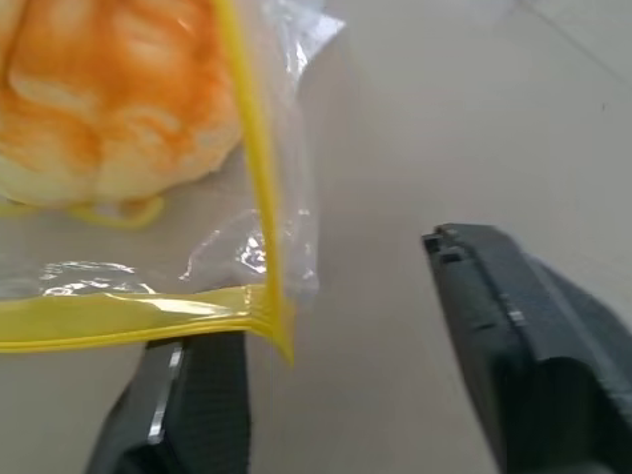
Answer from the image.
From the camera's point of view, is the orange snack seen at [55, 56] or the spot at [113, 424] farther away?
the orange snack seen at [55, 56]
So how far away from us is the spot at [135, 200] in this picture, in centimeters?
roughly 12.4 centimeters
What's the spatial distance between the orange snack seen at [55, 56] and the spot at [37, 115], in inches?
roughly 0.5 inches
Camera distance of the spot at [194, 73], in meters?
roughly 0.108 meters
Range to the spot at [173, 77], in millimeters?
roughly 105 millimeters
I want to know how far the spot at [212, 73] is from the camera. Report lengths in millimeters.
roughly 110 millimeters
